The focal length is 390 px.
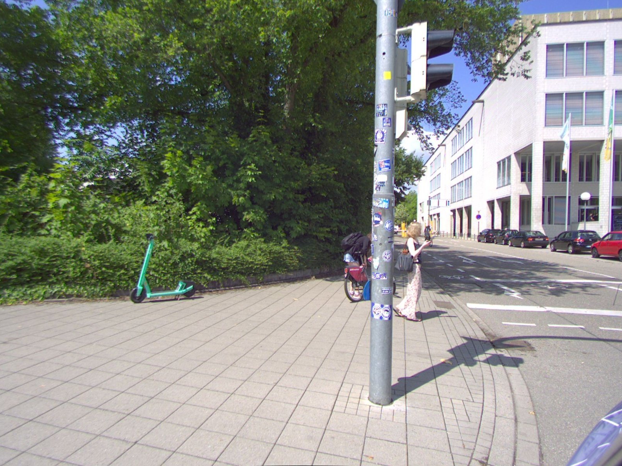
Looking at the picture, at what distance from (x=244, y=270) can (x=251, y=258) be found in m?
0.30

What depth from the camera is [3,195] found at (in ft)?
23.0

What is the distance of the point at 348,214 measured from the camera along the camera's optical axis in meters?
12.7

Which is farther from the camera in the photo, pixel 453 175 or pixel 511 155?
pixel 453 175

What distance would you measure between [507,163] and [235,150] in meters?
39.9

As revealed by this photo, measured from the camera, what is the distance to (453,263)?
54.0ft

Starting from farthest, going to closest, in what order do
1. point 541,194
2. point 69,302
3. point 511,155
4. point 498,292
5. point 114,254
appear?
point 511,155 > point 541,194 > point 498,292 > point 114,254 > point 69,302

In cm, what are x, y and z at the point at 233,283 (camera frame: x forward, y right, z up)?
(848, -171, -107)

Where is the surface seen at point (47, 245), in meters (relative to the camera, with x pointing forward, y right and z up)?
(6.65, -4.60, -0.21)

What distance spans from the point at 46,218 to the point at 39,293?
1507 millimetres

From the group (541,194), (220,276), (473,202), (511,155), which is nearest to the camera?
(220,276)

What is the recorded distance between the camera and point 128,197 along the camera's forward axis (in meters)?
10.7

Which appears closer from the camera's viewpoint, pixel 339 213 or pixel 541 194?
pixel 339 213

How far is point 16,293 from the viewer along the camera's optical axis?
6.20 metres

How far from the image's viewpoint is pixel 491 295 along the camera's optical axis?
356 inches

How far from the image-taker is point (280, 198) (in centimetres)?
984

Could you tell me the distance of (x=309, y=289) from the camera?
8.68m

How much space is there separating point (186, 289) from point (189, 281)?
0.29 metres

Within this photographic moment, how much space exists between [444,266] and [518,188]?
29713 mm

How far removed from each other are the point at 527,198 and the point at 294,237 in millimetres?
41155

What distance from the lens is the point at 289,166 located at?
1056cm

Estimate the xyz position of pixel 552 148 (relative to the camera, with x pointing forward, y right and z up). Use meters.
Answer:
(38.79, 24.01, 8.09)

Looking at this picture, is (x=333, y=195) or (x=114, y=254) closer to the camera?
(x=114, y=254)
